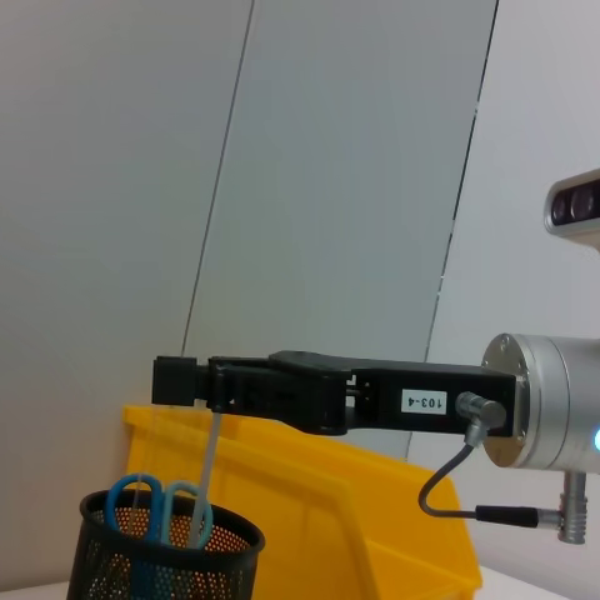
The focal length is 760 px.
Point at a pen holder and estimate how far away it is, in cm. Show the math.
Pixel: (118, 565)
Edge pixels: (78, 545), (263, 545)
Size in pixels = 263 - 78 = 185 px
True size ≈ 7.7 cm
Distance from the camera = focal length * true size / size in pixels = 760 * 7.7 / 185 = 31.6 cm
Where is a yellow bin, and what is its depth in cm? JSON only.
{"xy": [345, 528], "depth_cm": 41.2}
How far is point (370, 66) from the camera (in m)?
0.711
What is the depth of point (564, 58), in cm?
83.3
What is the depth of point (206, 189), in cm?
57.0
